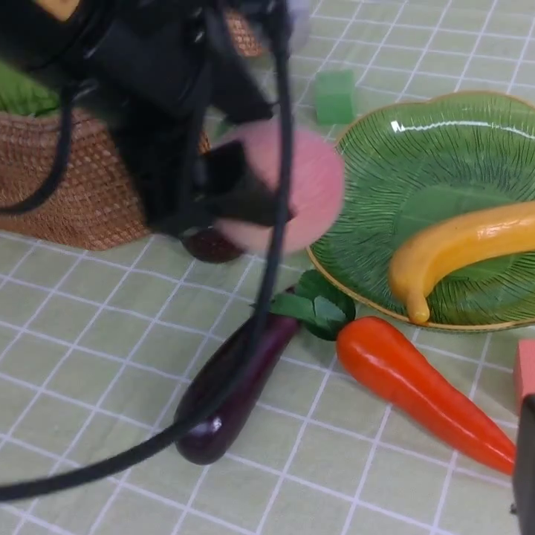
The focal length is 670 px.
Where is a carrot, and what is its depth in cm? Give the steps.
Position in the image: (381, 357)
Endpoints: (411, 418), (445, 378)
Size in pixels = √((445 − 411)² + (418 − 378)²) = 52 px
Real size ≈ 3.3 cm
Depth = focal length × real size ÷ size in pixels = 670 × 3.3 ÷ 52 = 42.5 cm
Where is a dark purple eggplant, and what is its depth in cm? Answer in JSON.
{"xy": [203, 446], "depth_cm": 41.5}
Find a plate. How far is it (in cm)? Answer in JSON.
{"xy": [461, 153], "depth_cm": 57.9}
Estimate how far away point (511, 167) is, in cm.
56.6
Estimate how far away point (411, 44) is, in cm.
72.1
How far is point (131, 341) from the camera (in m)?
0.51
